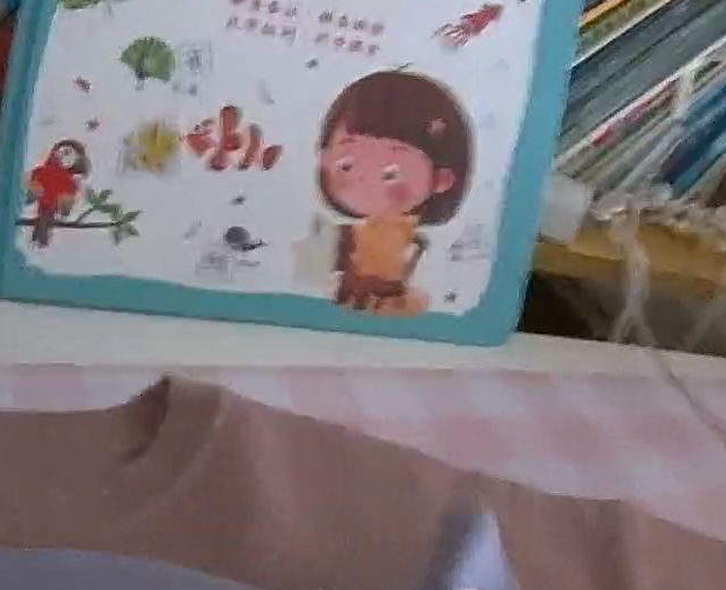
estimated 3D distance, the picture book at [310, 3] to the spot at [253, 207]	3.5 in
farther one between the spot at [538, 526] and the spot at [191, 2]	The spot at [191, 2]
